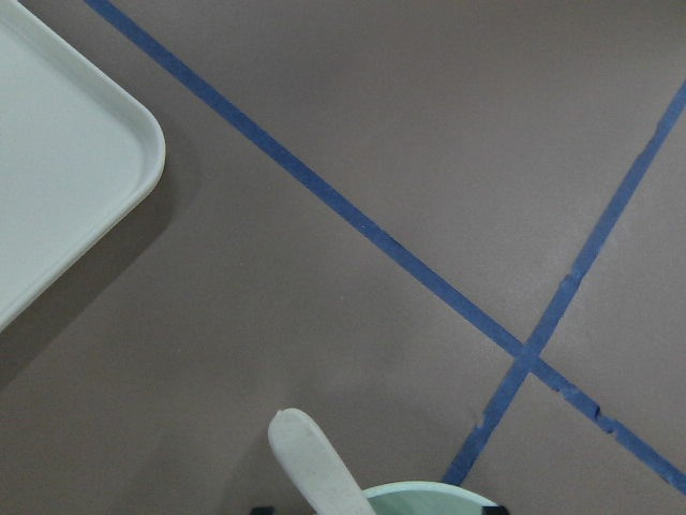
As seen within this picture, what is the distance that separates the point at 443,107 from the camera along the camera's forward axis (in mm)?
303

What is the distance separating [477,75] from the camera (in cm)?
31.4

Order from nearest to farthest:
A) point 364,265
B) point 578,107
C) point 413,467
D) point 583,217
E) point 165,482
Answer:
1. point 165,482
2. point 413,467
3. point 364,265
4. point 583,217
5. point 578,107

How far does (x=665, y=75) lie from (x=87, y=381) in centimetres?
40.4

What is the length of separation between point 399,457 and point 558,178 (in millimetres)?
189

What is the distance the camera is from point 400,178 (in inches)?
11.14

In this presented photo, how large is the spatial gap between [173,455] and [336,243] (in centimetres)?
12.7

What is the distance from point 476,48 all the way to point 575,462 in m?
0.251

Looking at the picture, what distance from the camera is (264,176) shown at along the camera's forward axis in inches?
10.53

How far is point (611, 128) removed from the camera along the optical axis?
323 mm

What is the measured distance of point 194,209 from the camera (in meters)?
0.255

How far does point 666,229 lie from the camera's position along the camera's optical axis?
30.8cm

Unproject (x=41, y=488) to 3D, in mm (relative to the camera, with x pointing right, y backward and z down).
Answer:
(-127, -208, 96)

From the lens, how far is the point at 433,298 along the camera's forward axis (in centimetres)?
26.6

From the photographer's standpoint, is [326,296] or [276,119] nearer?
[326,296]

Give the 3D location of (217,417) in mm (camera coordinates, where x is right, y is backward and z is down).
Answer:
(-58, -229, 72)

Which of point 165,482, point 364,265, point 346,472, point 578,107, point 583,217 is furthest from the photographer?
point 578,107

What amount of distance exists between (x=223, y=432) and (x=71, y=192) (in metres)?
0.138

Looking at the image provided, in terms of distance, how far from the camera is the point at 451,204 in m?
0.284

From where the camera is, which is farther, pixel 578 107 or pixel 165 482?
pixel 578 107

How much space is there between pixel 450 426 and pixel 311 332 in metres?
0.084

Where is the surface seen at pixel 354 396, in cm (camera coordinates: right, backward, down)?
(0.5, -24.3, 6.6)

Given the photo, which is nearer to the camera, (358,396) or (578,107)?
(358,396)
